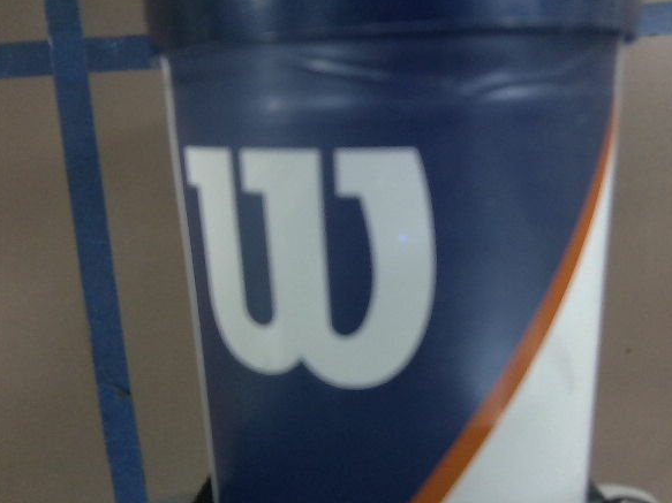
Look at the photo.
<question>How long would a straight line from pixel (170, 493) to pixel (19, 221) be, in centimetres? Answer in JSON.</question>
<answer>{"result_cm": 9.6}</answer>
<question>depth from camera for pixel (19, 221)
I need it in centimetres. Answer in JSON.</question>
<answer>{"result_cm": 15.9}</answer>
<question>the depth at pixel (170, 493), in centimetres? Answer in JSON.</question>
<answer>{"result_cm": 17.1}</answer>
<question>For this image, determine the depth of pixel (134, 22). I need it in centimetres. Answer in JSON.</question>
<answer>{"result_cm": 15.5}</answer>
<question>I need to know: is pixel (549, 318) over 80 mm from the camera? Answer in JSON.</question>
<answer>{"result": true}</answer>
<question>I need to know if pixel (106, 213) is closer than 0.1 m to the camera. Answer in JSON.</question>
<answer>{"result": false}</answer>
